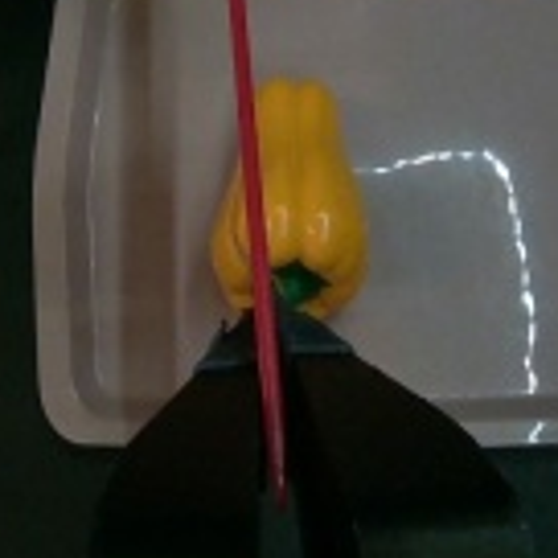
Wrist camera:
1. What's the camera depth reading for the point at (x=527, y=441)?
229 millimetres
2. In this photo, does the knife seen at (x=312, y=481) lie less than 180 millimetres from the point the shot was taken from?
not found
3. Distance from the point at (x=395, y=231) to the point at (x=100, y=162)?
122 millimetres
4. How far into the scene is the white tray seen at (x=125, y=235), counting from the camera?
257 millimetres
